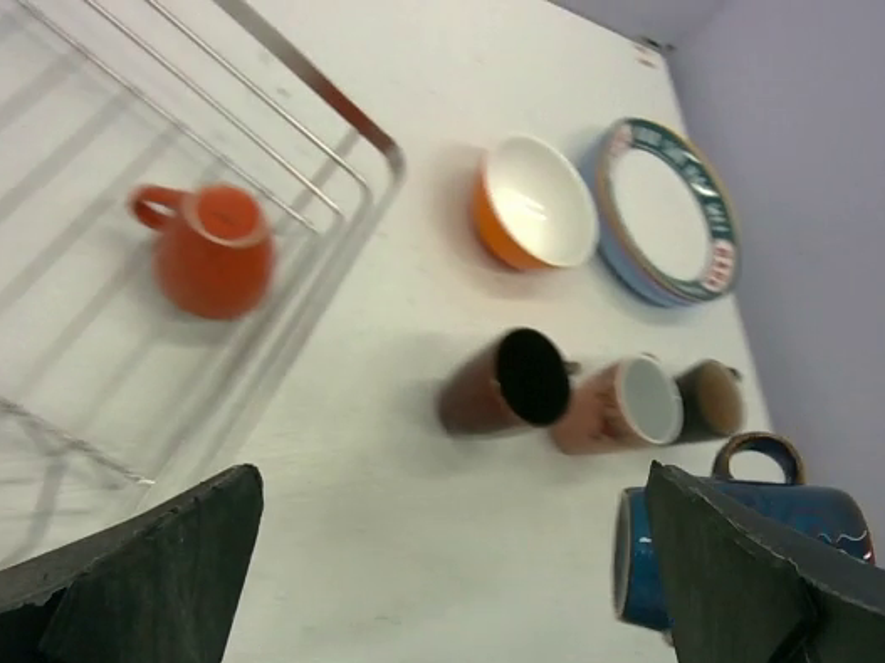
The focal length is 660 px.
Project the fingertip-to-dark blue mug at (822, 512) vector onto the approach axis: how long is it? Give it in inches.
Around 1.6 inches to go.

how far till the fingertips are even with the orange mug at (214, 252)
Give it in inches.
7.5 inches or so.

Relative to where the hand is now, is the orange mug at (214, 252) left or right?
Left, no doubt.

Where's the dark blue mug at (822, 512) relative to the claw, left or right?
Right, judging by the image.

